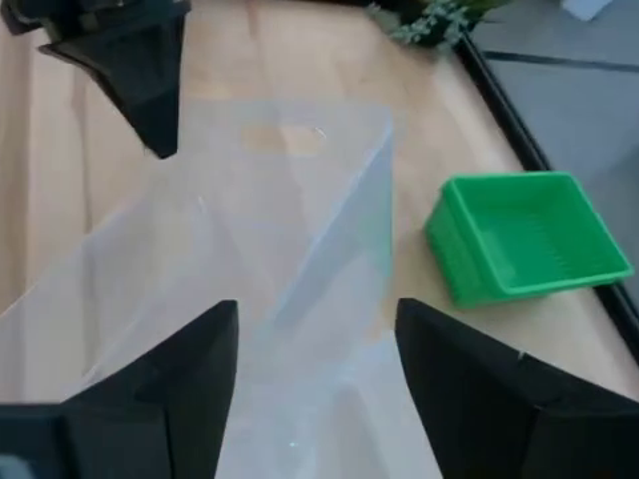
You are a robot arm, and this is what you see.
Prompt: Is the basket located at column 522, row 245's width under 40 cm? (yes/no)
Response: yes

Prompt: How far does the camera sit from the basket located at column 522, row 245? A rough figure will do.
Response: approximately 43 cm

